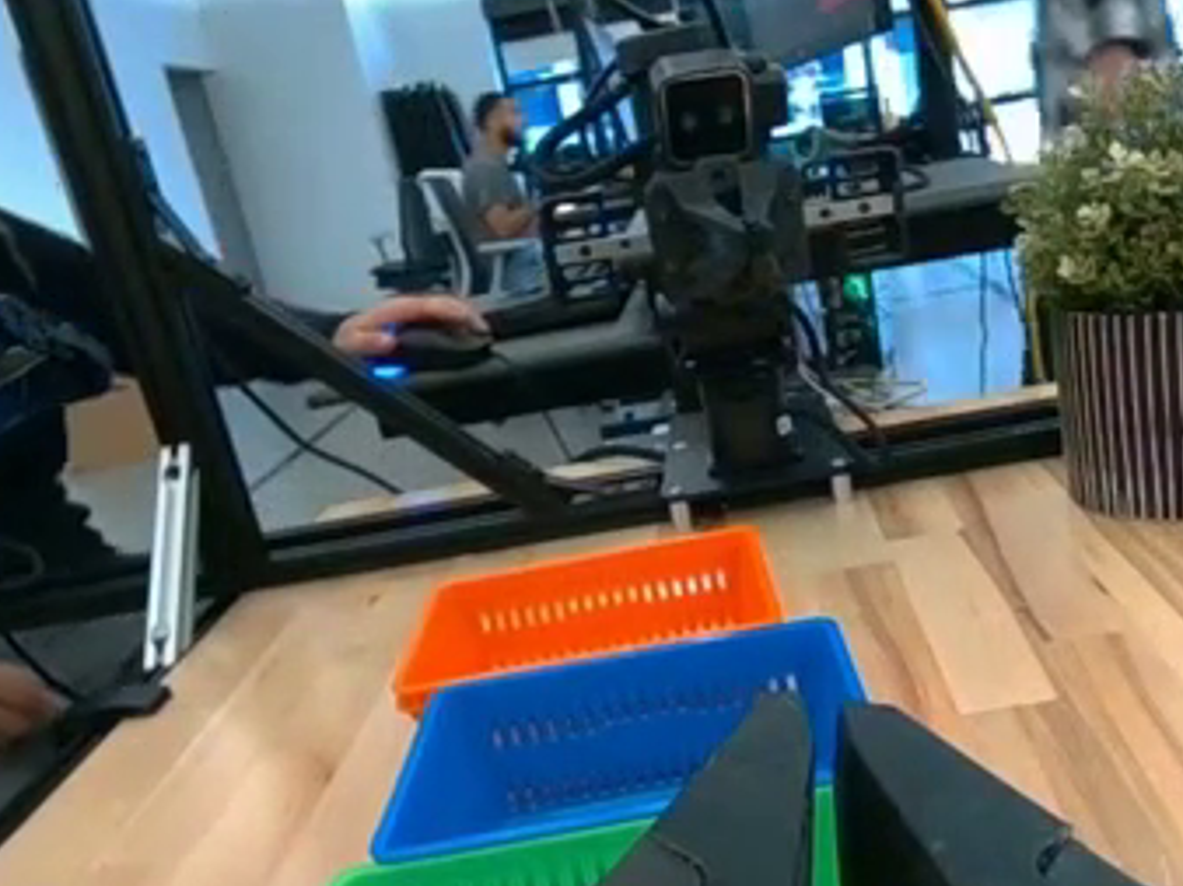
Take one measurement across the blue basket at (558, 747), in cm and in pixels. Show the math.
Real size ≈ 15.7 cm
Opposite edges: (400, 779), (861, 691)
Size in the image = sqrt((861 - 400)^2 + (779 - 691)^2) = 469 px
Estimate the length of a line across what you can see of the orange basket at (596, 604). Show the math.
Real size ≈ 14.7 cm
Opposite edges: (408, 656), (763, 562)
Size in the image = sqrt((763 - 408)^2 + (656 - 562)^2) = 367 px
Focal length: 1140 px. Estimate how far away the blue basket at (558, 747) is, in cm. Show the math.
Depth = focal length * real size / size in the image = 1140 * 15.7 / 469 = 38.2 cm
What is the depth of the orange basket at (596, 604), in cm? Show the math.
Depth = focal length * real size / size in the image = 1140 * 14.7 / 367 = 45.7 cm
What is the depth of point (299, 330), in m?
0.727
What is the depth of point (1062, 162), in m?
0.595
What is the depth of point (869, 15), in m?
1.002
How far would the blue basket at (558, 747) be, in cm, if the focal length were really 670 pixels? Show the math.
Depth = focal length * real size / size in the image = 670 * 15.7 / 469 = 22.4 cm
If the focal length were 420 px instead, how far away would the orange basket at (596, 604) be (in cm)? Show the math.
Depth = focal length * real size / size in the image = 420 * 14.7 / 367 = 16.8 cm
